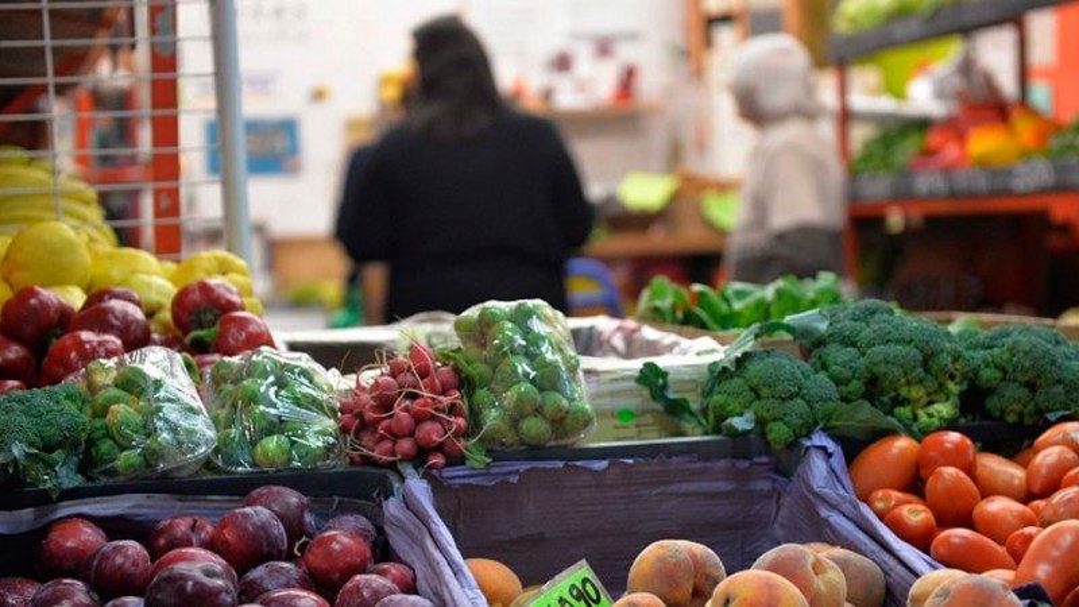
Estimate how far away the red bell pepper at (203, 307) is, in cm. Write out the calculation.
Edge pixels: (171, 317), (238, 291)
Actual size ≈ 13.1 cm
Size in the image = √((238 − 171)² + (317 − 291)²) = 72 px
Focal length ≈ 1490 px
Distance from the camera = focal length × actual size ÷ size in the image = 1490 × 13.1 ÷ 72 = 271.1 cm
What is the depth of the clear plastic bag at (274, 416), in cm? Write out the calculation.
Edge pixels: (204, 403), (339, 403)
Actual size ≈ 20.4 cm
Size in the image = 339 − 204 = 135 px
Distance from the camera = focal length × actual size ÷ size in the image = 1490 × 20.4 ÷ 135 = 225.2 cm
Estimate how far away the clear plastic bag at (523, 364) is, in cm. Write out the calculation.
Edge pixels: (504, 301), (541, 446)
Actual size ≈ 23.0 cm
Size in the image = √((541 − 504)² + (446 − 301)²) = 150 px
Distance from the camera = focal length × actual size ÷ size in the image = 1490 × 23.0 ÷ 150 = 228.5 cm
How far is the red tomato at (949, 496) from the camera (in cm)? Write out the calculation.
Edge pixels: (951, 466), (951, 527)
Actual size ≈ 9.2 cm
Size in the image = 527 − 466 = 61 px
Distance from the camera = focal length × actual size ÷ size in the image = 1490 × 9.2 ÷ 61 = 224.7 cm
